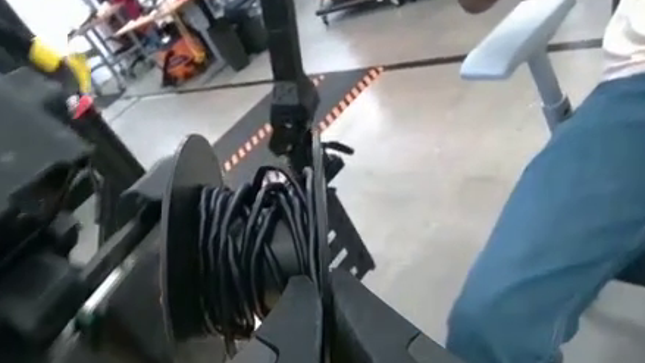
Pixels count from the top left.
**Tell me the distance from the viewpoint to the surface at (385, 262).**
166.5cm

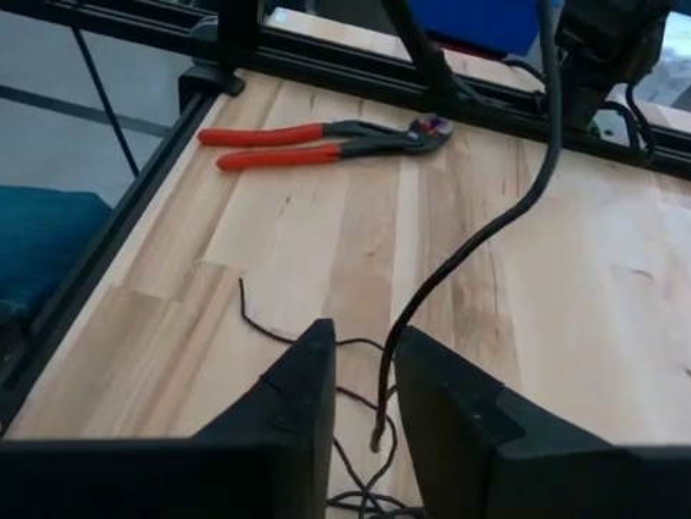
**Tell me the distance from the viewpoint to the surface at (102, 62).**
177.7cm

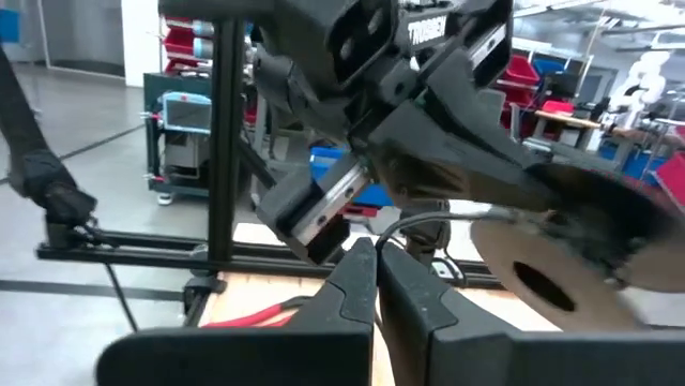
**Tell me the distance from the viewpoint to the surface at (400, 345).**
7.6cm

